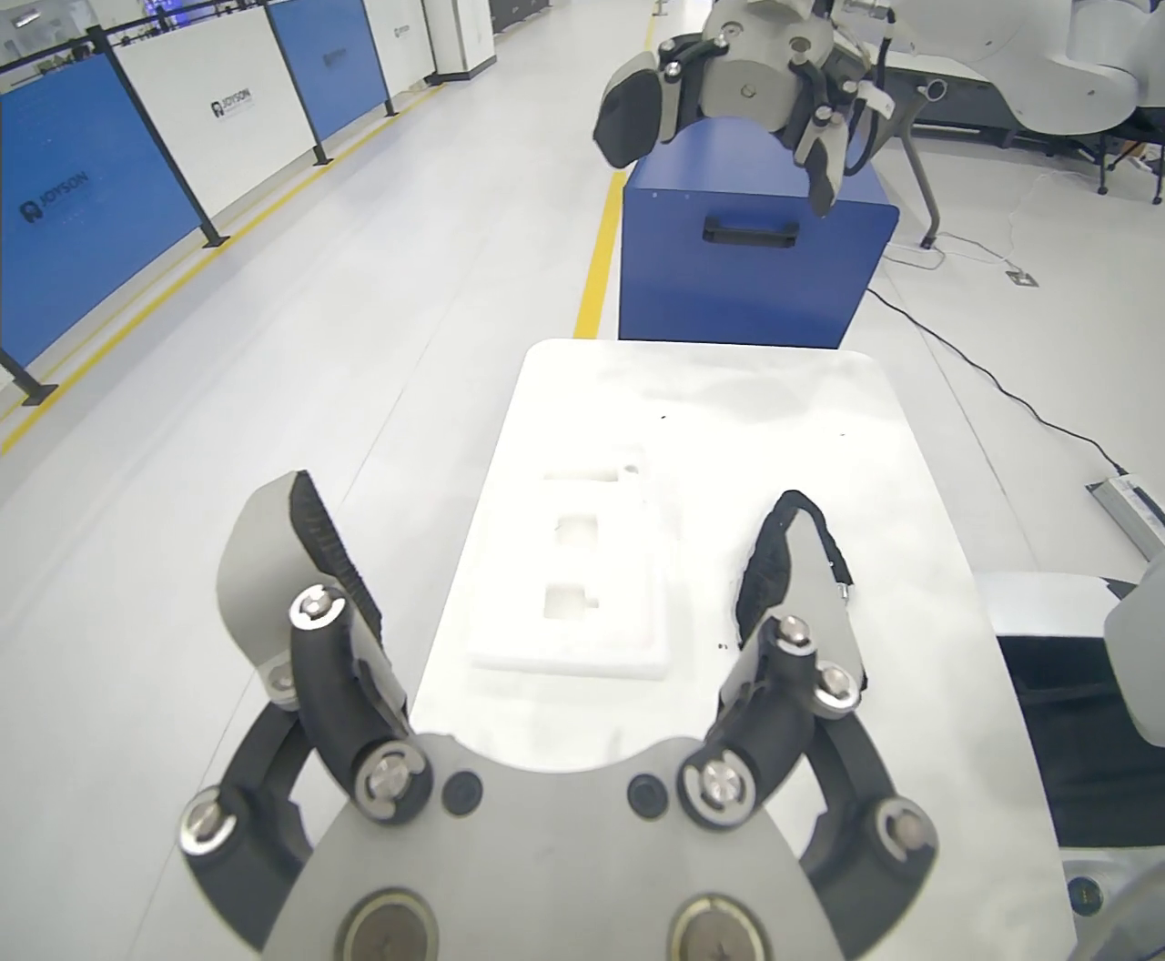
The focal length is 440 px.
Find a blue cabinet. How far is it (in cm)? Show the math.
Position in the image: (744, 275)
Edge pixels: (622, 226), (890, 239)
Size in pixels = sqrt((890 - 622)**2 + (239 - 226)**2) = 268 px
Physical size ~ 40.9 cm
Depth = focal length * physical size / size in pixels = 440 * 40.9 / 268 = 67.1 cm
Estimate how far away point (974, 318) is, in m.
1.743
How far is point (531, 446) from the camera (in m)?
0.600
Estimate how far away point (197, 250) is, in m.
2.749
